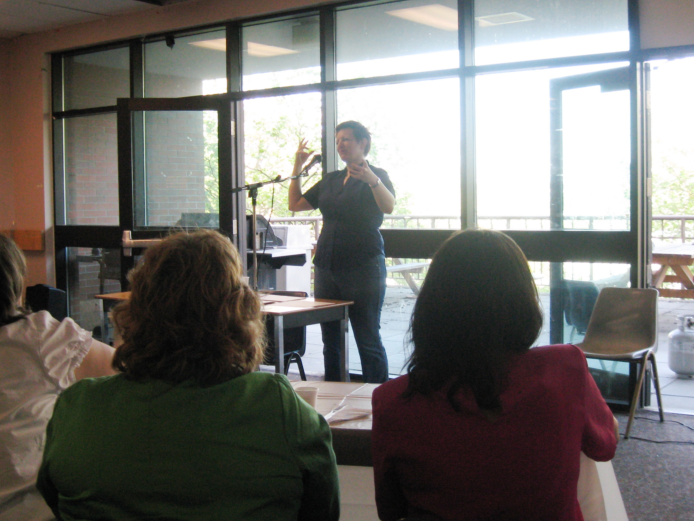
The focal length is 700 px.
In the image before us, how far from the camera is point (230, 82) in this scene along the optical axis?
17.5 feet

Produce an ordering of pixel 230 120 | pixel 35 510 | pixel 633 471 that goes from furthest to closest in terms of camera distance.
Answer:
1. pixel 230 120
2. pixel 633 471
3. pixel 35 510

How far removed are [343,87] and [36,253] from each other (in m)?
3.58

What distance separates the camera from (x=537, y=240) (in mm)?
4229

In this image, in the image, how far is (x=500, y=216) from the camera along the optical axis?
442 cm

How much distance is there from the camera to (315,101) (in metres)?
5.02

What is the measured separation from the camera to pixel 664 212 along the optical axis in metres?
8.54

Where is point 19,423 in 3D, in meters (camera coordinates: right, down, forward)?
(-0.70, 0.35, 1.49)

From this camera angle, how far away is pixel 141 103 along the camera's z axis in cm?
542

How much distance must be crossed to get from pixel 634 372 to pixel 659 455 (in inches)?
29.5

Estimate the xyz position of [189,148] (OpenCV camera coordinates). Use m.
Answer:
(-1.25, -0.88, 5.52)

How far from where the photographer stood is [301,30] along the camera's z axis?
503 centimetres

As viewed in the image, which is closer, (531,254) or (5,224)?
(531,254)

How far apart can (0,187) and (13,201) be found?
0.18 metres

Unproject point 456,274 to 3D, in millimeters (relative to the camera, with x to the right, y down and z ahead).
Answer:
(184, 23, 1184)

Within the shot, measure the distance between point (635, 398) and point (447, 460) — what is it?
281 centimetres

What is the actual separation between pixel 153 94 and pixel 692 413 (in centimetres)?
461

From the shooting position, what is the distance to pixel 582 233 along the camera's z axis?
4.11 meters

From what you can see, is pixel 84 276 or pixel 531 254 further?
pixel 84 276

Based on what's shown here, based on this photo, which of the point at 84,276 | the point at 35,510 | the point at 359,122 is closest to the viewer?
the point at 35,510

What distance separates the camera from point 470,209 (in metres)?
4.48

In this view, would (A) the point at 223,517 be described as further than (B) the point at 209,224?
No

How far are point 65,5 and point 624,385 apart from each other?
4940 millimetres
